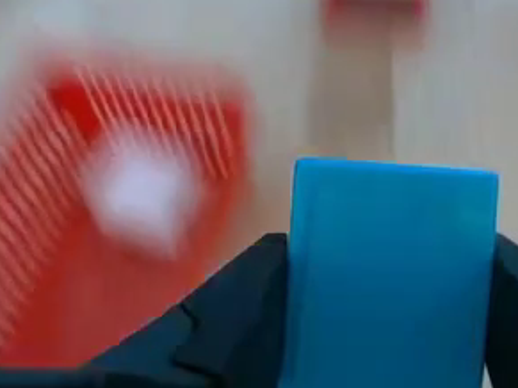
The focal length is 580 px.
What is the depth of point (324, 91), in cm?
32.9
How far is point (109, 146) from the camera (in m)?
0.31
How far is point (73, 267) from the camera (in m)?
0.28
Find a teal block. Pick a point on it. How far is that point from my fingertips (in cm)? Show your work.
Where the fingertips would meet: pixel (377, 259), depth ≈ 11.0 cm
Teal block: pixel (392, 285), depth ≈ 9.3 cm
Forward = object depth - fingertip depth = 9.3 - 11.0 = -1.7 cm
Right of the fingertips ≈ 0.1 cm
Down from the fingertips ≈ 0.2 cm
Distance = sqrt(forward^2 + right^2 + down^2) = sqrt((-1.7)^2 + 0.1^2 + 0.2^2) = 1.7 cm
